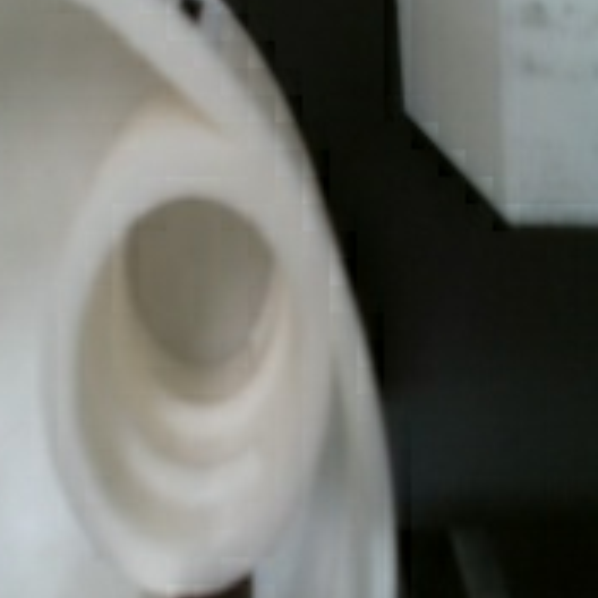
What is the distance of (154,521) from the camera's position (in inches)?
2.98

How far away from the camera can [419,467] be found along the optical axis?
10.2 centimetres

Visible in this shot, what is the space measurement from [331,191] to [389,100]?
13mm

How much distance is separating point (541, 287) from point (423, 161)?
0.088 ft

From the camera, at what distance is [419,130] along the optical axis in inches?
3.53

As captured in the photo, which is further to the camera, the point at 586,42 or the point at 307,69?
the point at 307,69

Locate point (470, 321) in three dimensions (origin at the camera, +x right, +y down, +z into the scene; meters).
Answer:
(0.031, 0.002, 0.098)

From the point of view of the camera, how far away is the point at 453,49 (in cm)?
6.8

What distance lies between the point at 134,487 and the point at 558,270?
0.075m

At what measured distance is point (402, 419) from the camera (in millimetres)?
100

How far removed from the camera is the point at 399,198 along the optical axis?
9.1 centimetres

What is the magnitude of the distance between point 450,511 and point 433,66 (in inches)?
2.04

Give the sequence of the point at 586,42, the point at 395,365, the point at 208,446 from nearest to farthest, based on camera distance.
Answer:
1. the point at 586,42
2. the point at 208,446
3. the point at 395,365

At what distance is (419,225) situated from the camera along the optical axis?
0.093 m

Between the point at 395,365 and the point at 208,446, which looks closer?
the point at 208,446

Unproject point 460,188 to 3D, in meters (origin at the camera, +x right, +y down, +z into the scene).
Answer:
(0.027, -0.011, 0.092)

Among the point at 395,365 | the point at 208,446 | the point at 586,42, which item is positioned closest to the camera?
the point at 586,42

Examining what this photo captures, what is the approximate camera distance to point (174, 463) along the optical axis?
0.251 feet

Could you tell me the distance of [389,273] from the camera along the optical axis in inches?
3.70

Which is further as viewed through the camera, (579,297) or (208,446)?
(579,297)

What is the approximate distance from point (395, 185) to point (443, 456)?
3.2cm

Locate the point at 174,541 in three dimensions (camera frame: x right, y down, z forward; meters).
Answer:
(-0.017, 0.019, 0.076)
